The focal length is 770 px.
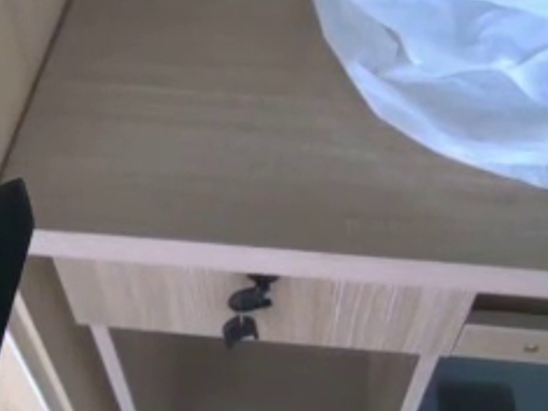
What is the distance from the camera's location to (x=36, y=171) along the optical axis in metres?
0.496

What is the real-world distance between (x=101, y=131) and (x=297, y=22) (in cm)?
18.1

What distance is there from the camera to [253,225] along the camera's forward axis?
1.563 feet

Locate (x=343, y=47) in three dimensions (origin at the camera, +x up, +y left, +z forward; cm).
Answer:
(10.6, -4.8, 52.3)

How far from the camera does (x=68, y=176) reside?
0.494m

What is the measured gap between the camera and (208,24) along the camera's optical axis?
590 millimetres

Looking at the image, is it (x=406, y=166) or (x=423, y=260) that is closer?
(x=423, y=260)

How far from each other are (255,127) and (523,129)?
17.5cm

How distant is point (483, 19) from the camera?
476 millimetres

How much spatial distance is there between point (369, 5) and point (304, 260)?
0.564 feet

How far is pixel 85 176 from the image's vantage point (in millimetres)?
495

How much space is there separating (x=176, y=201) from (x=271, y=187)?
62mm

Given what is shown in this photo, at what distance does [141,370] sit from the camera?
76.6cm

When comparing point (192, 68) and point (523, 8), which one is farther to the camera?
point (192, 68)

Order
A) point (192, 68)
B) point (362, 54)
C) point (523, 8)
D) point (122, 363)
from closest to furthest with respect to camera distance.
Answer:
point (523, 8) < point (362, 54) < point (192, 68) < point (122, 363)

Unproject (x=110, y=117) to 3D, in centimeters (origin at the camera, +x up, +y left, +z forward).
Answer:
(6.0, 11.2, 52.8)

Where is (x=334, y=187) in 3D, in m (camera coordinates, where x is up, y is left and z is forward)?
(0.011, -0.040, 0.498)

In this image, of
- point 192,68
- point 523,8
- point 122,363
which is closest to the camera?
point 523,8

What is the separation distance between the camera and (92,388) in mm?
739

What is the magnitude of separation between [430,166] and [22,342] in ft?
1.089

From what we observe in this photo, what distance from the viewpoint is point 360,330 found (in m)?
0.558

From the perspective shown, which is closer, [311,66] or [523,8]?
[523,8]

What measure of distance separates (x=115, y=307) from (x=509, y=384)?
81.4 cm
